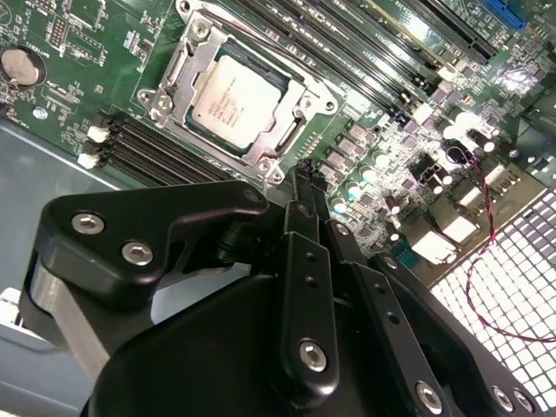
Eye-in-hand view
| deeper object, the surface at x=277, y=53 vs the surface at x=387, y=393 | The surface at x=277, y=53. |
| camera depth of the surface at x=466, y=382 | 8.2 cm. |
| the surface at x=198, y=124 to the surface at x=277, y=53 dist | 6.2 cm. |
